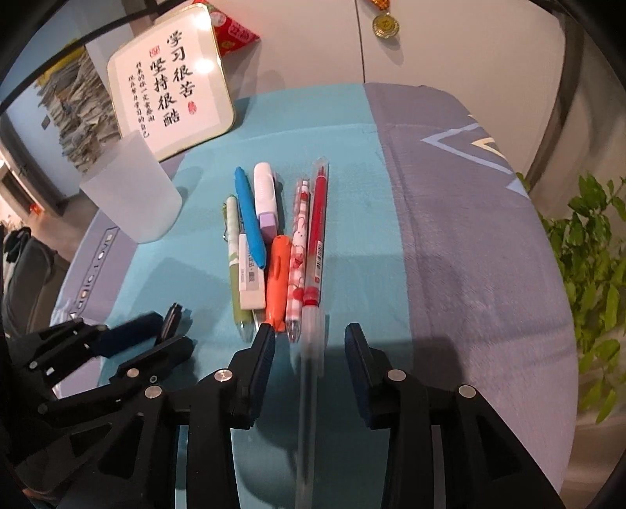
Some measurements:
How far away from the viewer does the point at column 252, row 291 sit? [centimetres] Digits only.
14.3

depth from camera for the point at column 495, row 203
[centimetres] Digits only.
16.2

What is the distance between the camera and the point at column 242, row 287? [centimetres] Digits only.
14.4

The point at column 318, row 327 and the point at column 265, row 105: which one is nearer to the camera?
point at column 318, row 327

